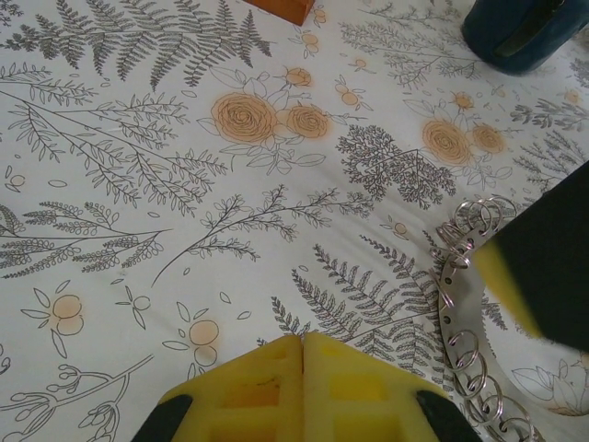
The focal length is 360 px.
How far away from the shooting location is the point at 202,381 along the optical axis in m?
0.07

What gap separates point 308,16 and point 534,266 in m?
0.26

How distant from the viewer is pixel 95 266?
0.526 feet

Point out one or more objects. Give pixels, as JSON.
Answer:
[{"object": "keyring", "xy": [457, 318]}]

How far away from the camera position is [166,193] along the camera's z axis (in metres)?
0.18

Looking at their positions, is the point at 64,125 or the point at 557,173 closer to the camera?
the point at 64,125

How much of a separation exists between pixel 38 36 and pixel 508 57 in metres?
0.35

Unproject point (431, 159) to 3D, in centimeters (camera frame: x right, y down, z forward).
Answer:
(9.3, -4.3, 24.9)

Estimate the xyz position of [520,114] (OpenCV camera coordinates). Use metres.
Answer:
(0.190, -0.091, 0.303)

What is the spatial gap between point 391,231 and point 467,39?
0.767 ft

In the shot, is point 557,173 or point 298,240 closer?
point 298,240

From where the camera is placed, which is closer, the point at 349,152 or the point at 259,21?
the point at 349,152

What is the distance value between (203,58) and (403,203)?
0.16m

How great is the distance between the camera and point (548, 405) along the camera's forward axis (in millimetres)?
189

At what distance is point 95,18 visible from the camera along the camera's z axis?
0.737 feet

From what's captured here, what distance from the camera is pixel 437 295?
7.95 inches

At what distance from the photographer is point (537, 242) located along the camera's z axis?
0.10 m

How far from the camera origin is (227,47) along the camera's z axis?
0.24 m
